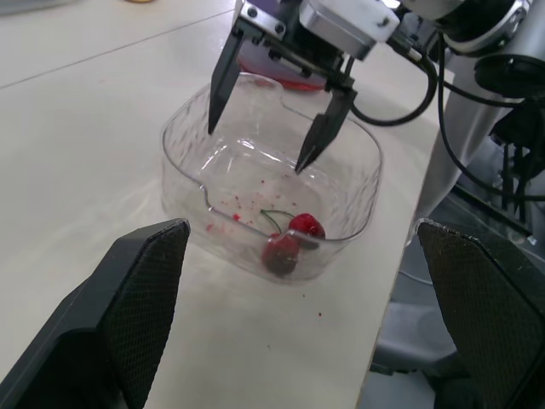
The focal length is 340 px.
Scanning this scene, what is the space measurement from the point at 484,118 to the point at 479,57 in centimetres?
80.7

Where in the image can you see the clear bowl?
[183, 163]

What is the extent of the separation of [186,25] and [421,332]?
53.4 cm

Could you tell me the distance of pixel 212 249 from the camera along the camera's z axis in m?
0.256

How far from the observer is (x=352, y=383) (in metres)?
0.226

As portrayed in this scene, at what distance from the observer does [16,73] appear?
0.315 meters

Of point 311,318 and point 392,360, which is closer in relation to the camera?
point 311,318

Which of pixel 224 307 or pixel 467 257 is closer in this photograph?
pixel 467 257

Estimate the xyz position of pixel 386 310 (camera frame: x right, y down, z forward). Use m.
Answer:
(0.093, 0.085, 0.273)

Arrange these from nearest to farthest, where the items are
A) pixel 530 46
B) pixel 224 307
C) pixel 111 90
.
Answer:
pixel 224 307, pixel 530 46, pixel 111 90

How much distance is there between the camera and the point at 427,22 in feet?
0.950

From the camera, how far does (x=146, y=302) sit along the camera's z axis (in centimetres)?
7.0

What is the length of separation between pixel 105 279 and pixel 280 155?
0.977 feet

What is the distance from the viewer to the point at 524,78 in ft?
0.948

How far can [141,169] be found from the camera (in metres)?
0.281

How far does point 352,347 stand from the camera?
242 mm

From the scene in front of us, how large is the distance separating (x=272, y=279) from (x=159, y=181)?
122 mm

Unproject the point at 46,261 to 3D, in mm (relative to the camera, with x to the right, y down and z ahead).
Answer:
(-146, 35, 214)
